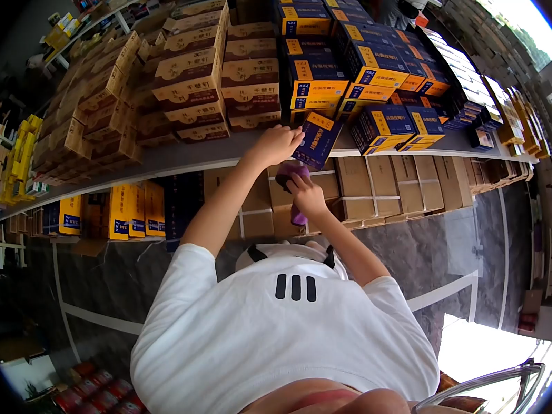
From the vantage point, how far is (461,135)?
0.601m

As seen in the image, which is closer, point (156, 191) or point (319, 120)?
point (319, 120)

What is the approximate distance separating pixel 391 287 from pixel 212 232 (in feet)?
1.225

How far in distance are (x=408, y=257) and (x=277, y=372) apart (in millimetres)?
1800

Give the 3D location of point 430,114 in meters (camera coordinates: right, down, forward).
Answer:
(0.449, -0.270, 0.451)

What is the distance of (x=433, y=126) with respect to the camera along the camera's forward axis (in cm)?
44.6

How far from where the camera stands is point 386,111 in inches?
17.42

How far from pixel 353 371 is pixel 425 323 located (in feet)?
7.233

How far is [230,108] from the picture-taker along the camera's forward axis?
485 millimetres

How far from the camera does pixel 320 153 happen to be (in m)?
0.486

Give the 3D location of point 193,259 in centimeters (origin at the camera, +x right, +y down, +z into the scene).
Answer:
(-14.2, 9.0, 33.9)

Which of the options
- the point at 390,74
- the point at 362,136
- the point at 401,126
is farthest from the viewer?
the point at 362,136

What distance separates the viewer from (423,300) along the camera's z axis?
153.8 centimetres

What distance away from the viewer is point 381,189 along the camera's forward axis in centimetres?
81.7

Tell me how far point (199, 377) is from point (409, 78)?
31.57 inches

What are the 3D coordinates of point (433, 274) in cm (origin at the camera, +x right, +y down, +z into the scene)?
(152.6, 66.0, 155.3)

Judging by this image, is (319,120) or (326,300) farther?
(319,120)

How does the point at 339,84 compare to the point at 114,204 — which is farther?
the point at 114,204

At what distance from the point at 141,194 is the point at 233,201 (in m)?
1.101

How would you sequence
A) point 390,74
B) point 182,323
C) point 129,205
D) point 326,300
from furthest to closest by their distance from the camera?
point 129,205 → point 390,74 → point 326,300 → point 182,323

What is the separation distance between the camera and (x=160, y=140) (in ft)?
1.713

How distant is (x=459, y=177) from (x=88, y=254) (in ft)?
7.244

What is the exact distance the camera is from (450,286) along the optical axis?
5.074 feet
